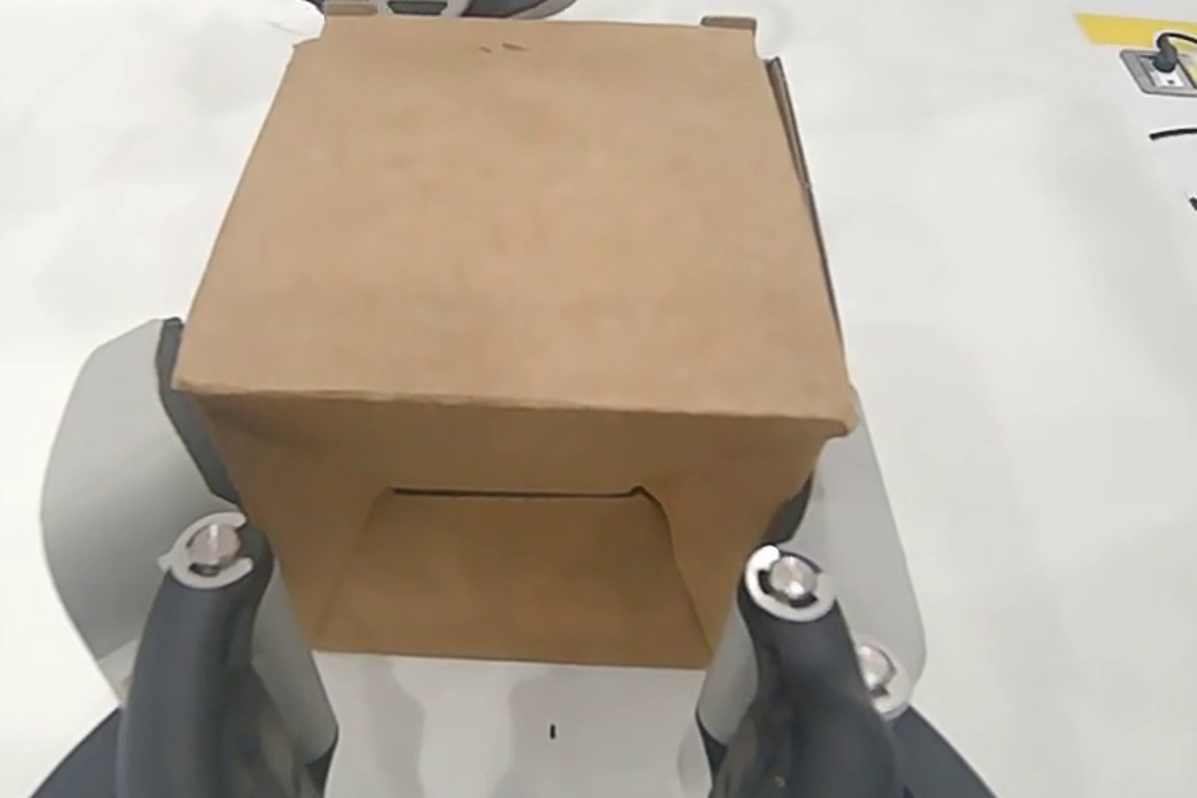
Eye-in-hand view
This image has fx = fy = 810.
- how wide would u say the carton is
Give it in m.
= 0.079
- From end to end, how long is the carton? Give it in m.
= 0.114
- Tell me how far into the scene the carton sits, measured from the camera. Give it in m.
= 0.101
